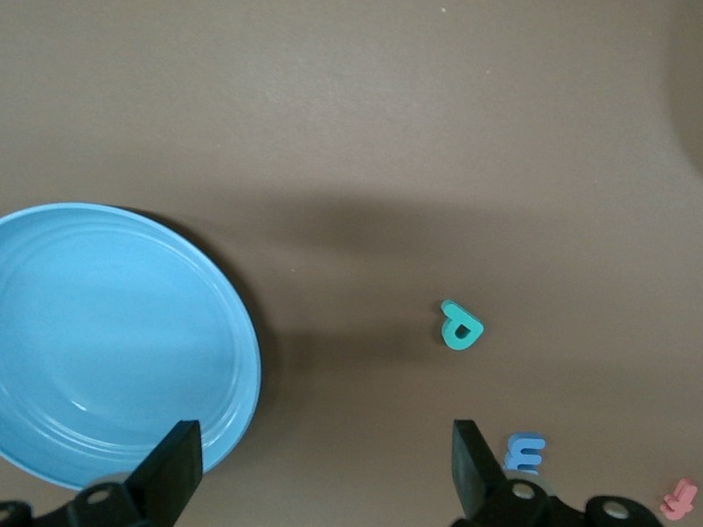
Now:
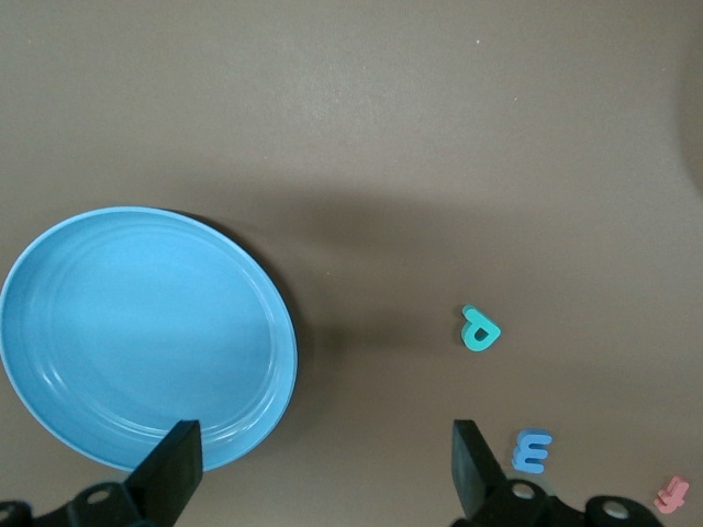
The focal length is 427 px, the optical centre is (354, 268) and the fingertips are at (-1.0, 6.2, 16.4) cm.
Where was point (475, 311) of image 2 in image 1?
[455, 306]
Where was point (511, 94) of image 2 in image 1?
[498, 87]
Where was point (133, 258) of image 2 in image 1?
[82, 260]
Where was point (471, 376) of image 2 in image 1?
[454, 376]
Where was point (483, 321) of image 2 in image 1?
[465, 317]
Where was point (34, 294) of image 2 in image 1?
out of view
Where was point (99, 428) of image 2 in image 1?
[47, 442]
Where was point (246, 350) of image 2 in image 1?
[207, 359]
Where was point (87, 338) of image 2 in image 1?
[35, 346]
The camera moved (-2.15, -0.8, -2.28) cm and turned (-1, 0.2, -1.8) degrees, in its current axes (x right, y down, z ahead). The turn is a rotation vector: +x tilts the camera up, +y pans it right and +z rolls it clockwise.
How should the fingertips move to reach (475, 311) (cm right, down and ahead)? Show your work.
Match in image 1: (455, 306)
Lens distortion: small
With the camera's turn undone = (455, 306) rotated by (1, -0.2, 1.8) degrees = (452, 302)
Parallax in x = 452 - 475 = -23 px
Pixels from centre = 452 - 354 = 98 px
Depth = (focal length · move right - pixels from centre · move ahead) / parallax = (427 · (-2.15) - 98 · (-2.28)) / (-23) = (-918.05 - (-223.44)) / (-23) = -694.61 / (-23) = 30.2 cm
Right of the camera = (x - centre x) · depth / focal length = (475 - 354) · 30.2 / 427 = 8.6 cm
Down from the camera = (y - centre y) · depth / focal length = (311 - 268) · 30.2 / 427 = 3.0 cm
From the fingertips = (right, down, depth) - fingertips = (8.6, 3.0, 30.2) - (-1.0, 6.2, 16.4) = (9.6, -3.2, 13.8) cm
Would the fingertips close on that exact spot? no
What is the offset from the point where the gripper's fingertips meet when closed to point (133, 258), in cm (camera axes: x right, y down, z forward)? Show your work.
Match in image 1: (82, 260)
Lens distortion: small
With the camera's turn undone = (82, 260) rotated by (1, -0.2, 1.8) degrees = (80, 244)
Parallax in x = 80 - 133 = -53 px
Pixels from centre = 80 - 354 = -274 px
Depth = (focal length · move right - pixels from centre · move ahead) / parallax = (427 · (-2.15) - (-274) · (-2.28)) / (-53) = (-918.05 - 624.72) / (-53) = -1542.77 / (-53) = 29.1 cm
Right of the camera = (x - centre x) · depth / focal length = (133 - 354) · 29.1 / 427 = -15.1 cm
Down from the camera = (y - centre y) · depth / focal length = (258 - 268) · 29.1 / 427 = -0.7 cm
From the fingertips = (right, down, depth) - fingertips = (-15.1, -0.7, 29.1) - (-1.0, 6.2, 16.4) = (-14.1, -6.9, 12.7) cm
Would the fingertips close on that exact spot? no
